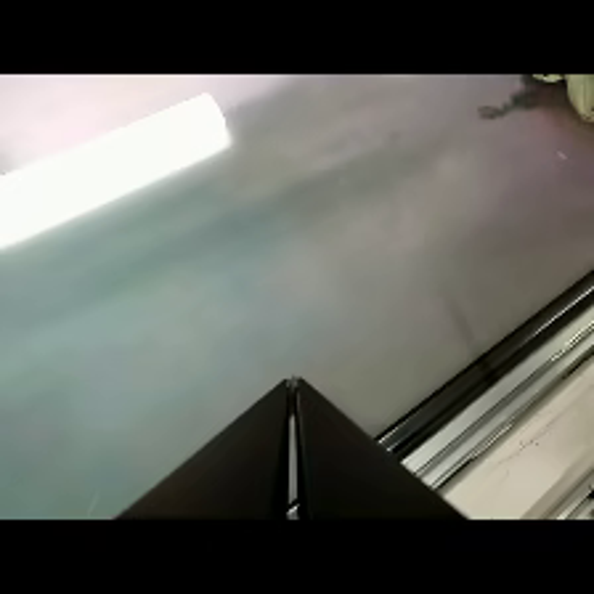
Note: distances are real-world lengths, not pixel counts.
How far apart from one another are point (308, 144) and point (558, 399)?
0.342 meters

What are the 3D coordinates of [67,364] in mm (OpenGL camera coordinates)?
(-152, -42, -461)

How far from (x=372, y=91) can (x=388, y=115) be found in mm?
27

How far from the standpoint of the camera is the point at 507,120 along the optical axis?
63.7 centimetres

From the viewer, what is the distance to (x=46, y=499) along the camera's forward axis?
43.8 centimetres

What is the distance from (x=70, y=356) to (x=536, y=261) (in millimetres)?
441

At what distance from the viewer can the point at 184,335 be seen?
485mm

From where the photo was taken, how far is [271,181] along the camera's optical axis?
539 millimetres

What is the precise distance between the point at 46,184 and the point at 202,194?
11.9 centimetres

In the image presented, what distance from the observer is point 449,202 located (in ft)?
1.953

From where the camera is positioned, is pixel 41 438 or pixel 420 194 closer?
pixel 41 438

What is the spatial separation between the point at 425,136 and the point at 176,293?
0.286 meters

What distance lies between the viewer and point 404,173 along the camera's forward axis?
1.917 ft

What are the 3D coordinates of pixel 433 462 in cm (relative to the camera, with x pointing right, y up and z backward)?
(13.6, -13.6, -55.7)

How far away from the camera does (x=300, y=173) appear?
54.9 cm

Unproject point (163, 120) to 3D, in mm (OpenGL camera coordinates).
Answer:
(-93, 152, -518)

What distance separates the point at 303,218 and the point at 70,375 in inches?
8.95

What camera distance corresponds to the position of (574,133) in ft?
2.173

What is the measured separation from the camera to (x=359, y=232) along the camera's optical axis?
55.7cm
